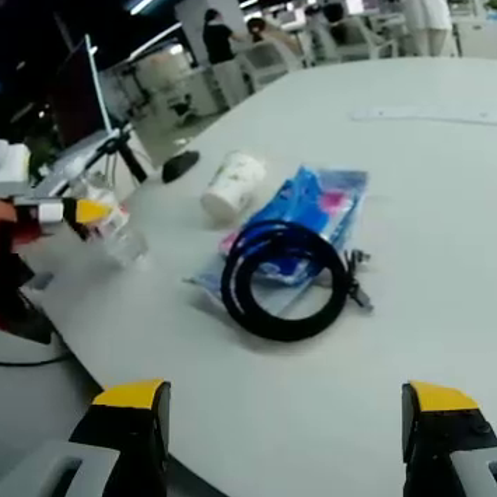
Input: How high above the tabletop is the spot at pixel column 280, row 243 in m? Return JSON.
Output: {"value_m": 0.040}
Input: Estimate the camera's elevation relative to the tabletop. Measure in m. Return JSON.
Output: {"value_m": 0.211}
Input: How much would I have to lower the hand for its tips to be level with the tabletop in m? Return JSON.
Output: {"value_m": 0.088}
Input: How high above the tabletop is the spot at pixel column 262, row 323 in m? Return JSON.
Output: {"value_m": 0.023}
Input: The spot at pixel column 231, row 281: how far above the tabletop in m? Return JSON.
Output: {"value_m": 0.039}
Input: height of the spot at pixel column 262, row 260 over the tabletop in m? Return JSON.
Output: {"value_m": 0.035}
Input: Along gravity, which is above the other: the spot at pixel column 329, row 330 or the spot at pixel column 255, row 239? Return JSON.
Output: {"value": "spot at pixel column 255, row 239"}
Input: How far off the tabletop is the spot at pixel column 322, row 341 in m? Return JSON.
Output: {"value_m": 0.000}
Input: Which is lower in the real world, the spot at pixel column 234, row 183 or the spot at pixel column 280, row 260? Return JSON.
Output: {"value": "spot at pixel column 280, row 260"}
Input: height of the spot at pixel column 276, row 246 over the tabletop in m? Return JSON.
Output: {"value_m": 0.039}
